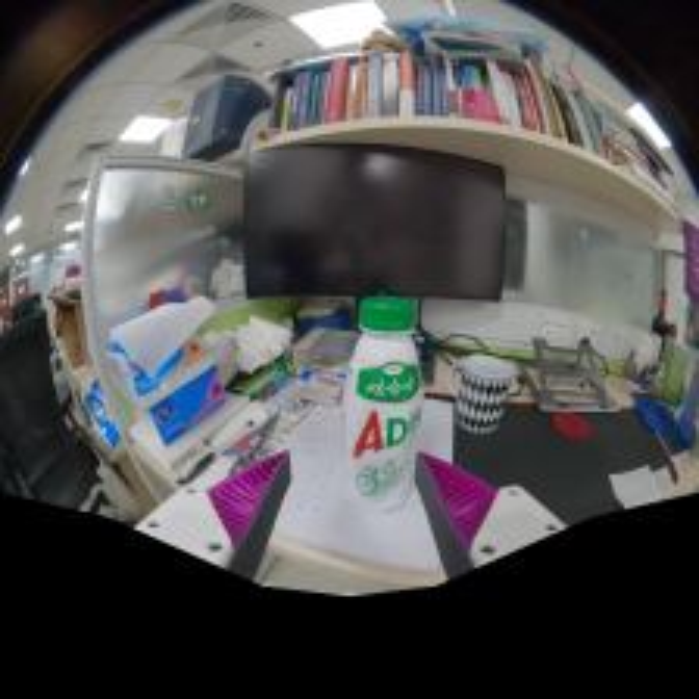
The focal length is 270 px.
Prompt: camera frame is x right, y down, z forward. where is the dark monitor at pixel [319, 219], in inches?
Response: [-2.4, -9.7, 19.1]

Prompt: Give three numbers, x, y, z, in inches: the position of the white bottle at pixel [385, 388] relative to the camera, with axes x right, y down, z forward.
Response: [0.9, 1.1, 7.3]

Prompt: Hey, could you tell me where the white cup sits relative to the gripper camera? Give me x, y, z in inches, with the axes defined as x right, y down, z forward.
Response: [7.0, 2.3, 13.3]

